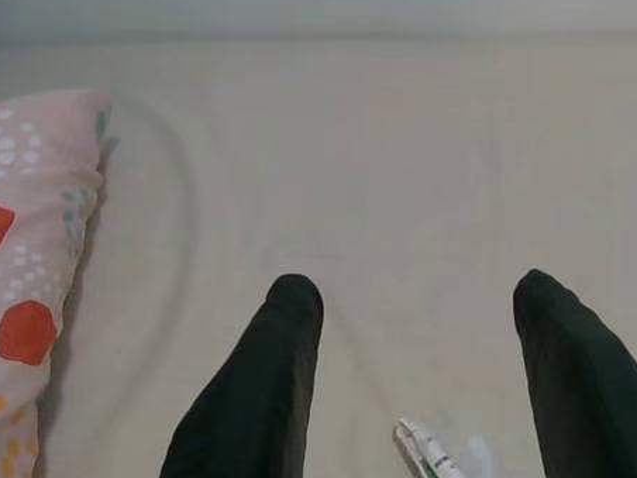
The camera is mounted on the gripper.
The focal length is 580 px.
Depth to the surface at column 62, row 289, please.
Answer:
51.2cm
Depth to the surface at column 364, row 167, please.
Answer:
66.6cm
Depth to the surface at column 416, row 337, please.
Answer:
48.9cm
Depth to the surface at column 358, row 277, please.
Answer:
54.8cm
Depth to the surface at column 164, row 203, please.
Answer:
65.6cm
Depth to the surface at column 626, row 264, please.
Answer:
51.7cm
